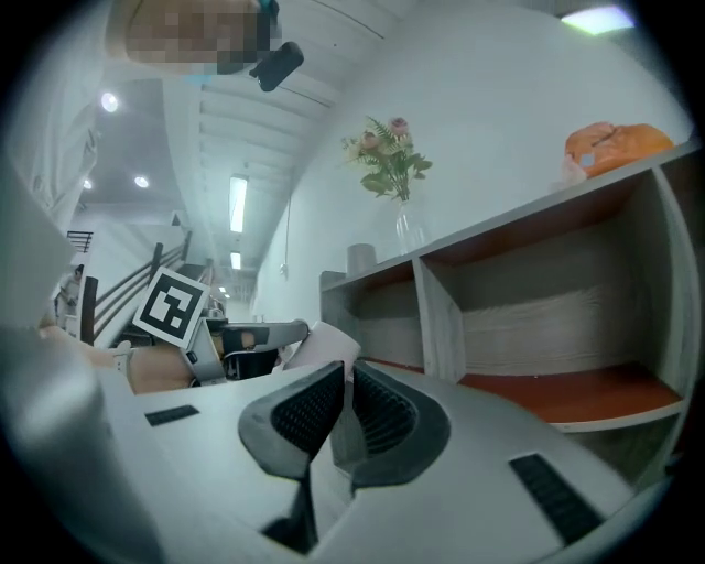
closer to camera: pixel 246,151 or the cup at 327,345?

cup at 327,345

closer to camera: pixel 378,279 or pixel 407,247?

pixel 407,247

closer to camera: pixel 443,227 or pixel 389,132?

pixel 389,132

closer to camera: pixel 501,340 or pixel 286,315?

pixel 501,340

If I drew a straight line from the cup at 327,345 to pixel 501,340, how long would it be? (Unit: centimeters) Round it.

28

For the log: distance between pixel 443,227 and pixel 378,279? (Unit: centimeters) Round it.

18

